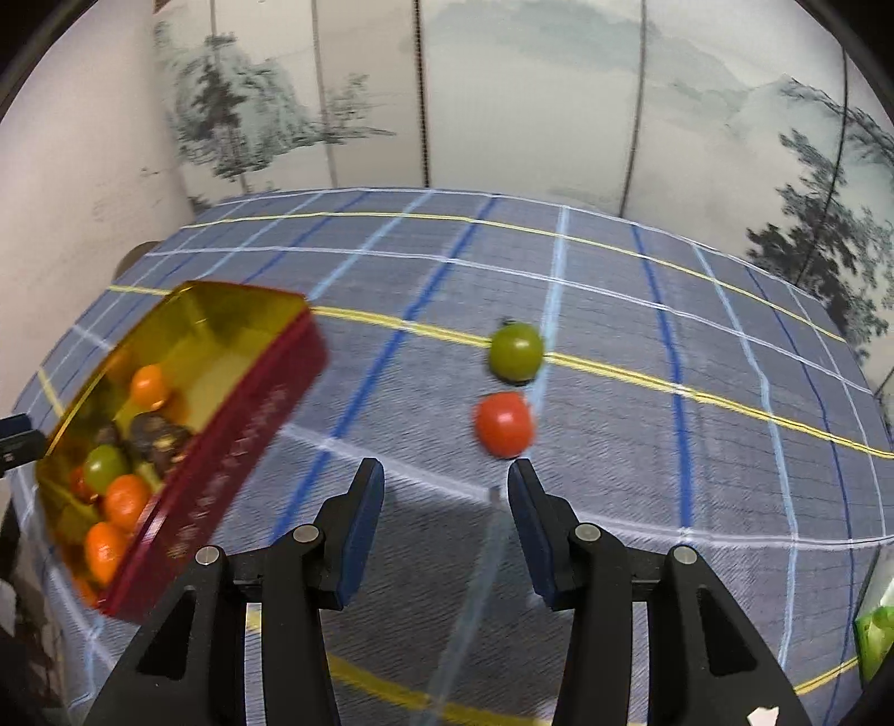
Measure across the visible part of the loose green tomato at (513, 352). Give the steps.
Real size: about 3.5 cm
Edges: (487, 348), (543, 358)
Size in pixels = sqrt((543 - 487)^2 + (358 - 348)^2) = 57 px
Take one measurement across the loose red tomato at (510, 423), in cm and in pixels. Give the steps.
Real size: about 3.1 cm
Edges: (473, 432), (533, 419)
Size in pixels = sqrt((533 - 473)^2 + (432 - 419)^2) = 61 px
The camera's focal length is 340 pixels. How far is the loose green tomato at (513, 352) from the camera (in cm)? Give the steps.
Depth = focal length * real size / size in pixels = 340 * 3.5 / 57 = 20.9 cm
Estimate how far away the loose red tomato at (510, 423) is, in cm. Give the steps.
Depth = focal length * real size / size in pixels = 340 * 3.1 / 61 = 17.3 cm
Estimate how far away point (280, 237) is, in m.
0.400
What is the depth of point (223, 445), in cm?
15.1
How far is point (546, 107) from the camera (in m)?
0.555
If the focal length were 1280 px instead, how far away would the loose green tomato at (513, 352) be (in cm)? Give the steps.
Depth = focal length * real size / size in pixels = 1280 * 3.5 / 57 = 78.6 cm
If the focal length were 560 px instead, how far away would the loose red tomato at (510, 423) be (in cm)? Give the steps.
Depth = focal length * real size / size in pixels = 560 * 3.1 / 61 = 28.5 cm
